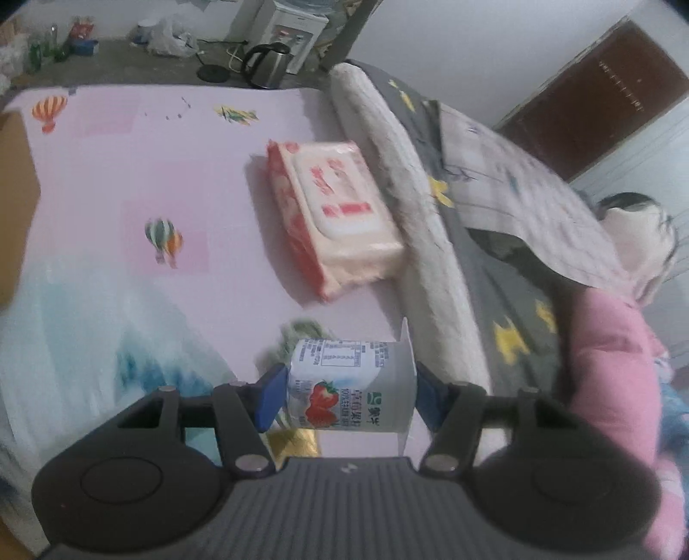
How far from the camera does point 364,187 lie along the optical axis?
0.348m

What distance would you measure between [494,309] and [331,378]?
0.343m

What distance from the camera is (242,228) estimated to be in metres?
0.327

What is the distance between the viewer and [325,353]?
13.8 cm

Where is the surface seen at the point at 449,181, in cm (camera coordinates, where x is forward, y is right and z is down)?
(44.5, 15.3, -17.1)

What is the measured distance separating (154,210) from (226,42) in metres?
1.582

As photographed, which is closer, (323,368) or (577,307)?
(323,368)

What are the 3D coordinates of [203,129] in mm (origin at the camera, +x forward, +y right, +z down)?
(352, -190, -218)

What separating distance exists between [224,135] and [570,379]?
2.230 feet

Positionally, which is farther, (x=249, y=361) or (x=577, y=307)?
(x=577, y=307)

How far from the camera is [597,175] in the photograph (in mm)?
1724

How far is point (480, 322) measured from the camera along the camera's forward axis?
364mm

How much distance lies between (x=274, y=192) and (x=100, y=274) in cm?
22.2

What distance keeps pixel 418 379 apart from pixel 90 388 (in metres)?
0.164

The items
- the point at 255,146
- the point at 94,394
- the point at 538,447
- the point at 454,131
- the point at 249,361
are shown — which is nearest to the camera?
the point at 538,447

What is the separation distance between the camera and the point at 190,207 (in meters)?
0.310

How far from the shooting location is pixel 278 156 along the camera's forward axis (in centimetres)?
32.8

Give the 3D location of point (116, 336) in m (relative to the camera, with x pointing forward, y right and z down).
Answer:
(0.143, -0.127, 0.022)

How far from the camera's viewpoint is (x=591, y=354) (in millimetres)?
425

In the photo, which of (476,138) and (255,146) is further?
(476,138)

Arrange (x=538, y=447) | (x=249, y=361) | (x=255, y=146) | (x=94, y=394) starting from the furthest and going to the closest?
(x=255, y=146) → (x=249, y=361) → (x=94, y=394) → (x=538, y=447)

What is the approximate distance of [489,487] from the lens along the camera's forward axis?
0.052 m

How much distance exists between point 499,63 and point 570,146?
82.2cm
